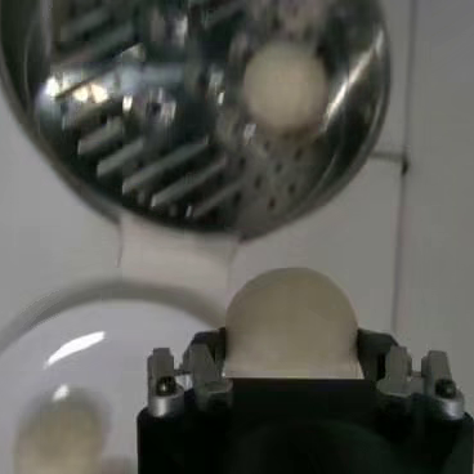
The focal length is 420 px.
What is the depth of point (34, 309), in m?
0.470
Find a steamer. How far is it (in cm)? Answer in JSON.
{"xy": [189, 111], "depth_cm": 39.5}
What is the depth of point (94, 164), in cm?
36.7
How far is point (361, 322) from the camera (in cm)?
58.1
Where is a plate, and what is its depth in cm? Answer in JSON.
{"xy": [22, 372], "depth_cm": 44.1}
